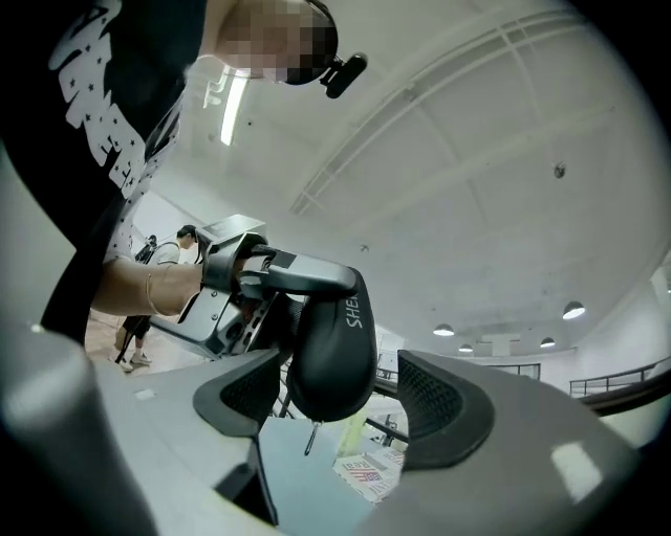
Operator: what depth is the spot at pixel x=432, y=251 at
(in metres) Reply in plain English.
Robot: In this image, the depth of the spot at pixel x=432, y=251 is roughly 3.08 m.
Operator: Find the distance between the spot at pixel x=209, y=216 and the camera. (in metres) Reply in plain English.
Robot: The spot at pixel x=209, y=216 lies at roughly 2.82 m from the camera.
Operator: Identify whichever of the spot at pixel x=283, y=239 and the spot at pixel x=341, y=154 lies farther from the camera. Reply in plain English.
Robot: Comparing how far the spot at pixel x=283, y=239 and the spot at pixel x=341, y=154 are from the camera, the farther is the spot at pixel x=283, y=239.
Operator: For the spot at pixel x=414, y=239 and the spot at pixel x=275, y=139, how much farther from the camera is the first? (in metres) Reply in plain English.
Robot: Behind the spot at pixel x=275, y=139, at a greater camera distance, sits the spot at pixel x=414, y=239, by 0.97 m.
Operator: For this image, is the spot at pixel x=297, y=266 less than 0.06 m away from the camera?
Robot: No.
